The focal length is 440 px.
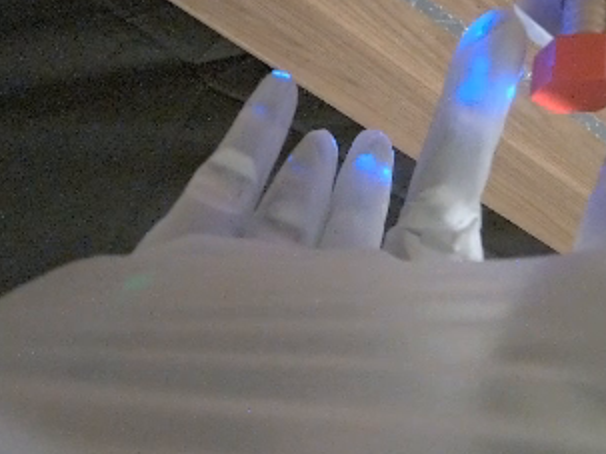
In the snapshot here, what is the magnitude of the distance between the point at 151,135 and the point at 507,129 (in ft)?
1.359

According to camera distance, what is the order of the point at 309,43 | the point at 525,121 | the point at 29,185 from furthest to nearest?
the point at 29,185
the point at 309,43
the point at 525,121

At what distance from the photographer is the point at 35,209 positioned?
21.33 inches

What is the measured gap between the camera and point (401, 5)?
14.33 inches

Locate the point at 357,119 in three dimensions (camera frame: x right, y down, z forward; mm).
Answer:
(76, -134, 590)

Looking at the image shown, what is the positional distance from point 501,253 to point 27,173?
2.025 ft

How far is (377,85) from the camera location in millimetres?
494

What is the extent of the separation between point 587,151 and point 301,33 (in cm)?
31.4

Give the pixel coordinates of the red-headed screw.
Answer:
(581, 69)

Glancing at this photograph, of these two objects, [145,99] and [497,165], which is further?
[145,99]

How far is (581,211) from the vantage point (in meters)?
0.505

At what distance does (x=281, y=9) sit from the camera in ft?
1.513

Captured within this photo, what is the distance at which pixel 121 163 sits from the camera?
55.8 centimetres

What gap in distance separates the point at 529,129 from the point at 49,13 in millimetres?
558

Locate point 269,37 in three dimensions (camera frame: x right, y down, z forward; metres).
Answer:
(-0.036, -0.205, 0.522)

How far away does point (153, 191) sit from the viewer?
1.840 ft

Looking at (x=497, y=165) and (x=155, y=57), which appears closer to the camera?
(x=497, y=165)

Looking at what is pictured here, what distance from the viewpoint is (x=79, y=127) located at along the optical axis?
0.555 metres
